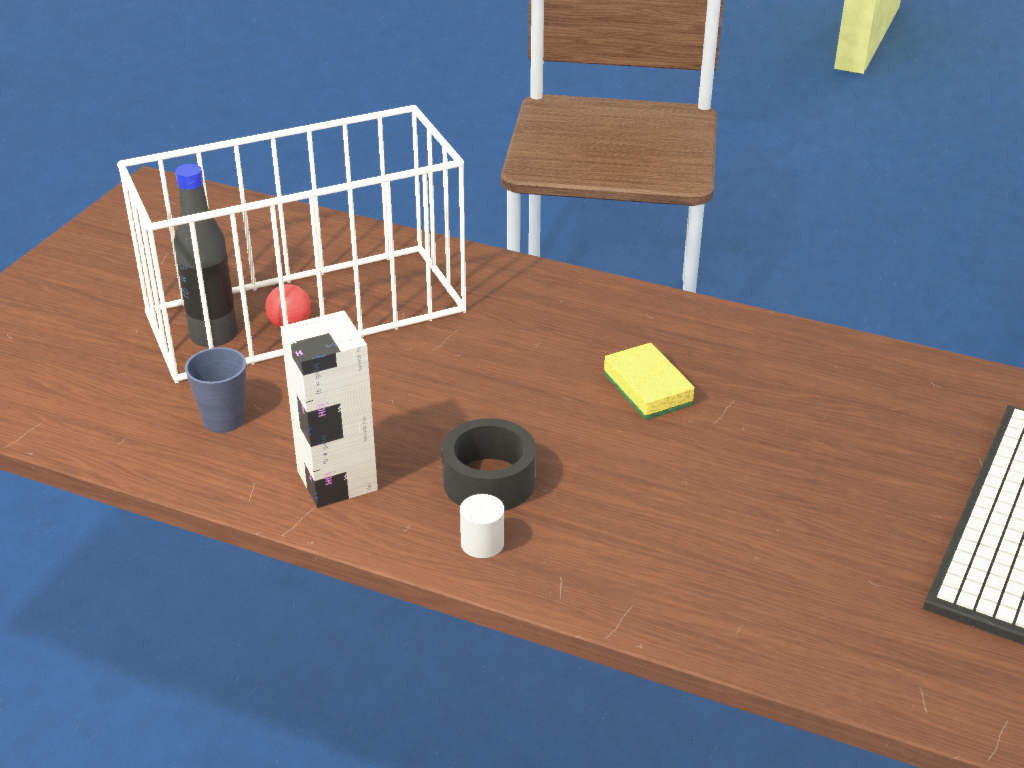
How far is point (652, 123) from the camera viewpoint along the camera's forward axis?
308.2 cm

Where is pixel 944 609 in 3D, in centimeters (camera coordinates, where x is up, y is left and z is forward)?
(-22.1, -42.4, 137.2)

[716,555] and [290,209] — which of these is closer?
[716,555]

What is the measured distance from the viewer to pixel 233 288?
182.6 cm

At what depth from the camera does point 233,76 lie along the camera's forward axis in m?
4.333

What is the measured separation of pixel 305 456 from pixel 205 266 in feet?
1.042

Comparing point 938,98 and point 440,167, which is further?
point 938,98

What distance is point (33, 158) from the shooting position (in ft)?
12.818

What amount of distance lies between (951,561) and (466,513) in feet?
1.625

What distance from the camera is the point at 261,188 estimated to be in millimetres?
3776

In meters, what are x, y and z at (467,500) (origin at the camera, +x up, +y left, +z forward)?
(-0.120, 0.046, 1.442)

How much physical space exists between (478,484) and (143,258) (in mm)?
527

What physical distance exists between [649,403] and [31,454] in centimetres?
70.2

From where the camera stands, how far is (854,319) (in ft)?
10.793

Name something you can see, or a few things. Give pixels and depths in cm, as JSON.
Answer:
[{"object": "cup", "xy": [218, 387], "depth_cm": 155.4}]

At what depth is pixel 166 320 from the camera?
5.326 ft

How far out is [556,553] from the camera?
1.449m

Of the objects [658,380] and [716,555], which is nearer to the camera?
[716,555]
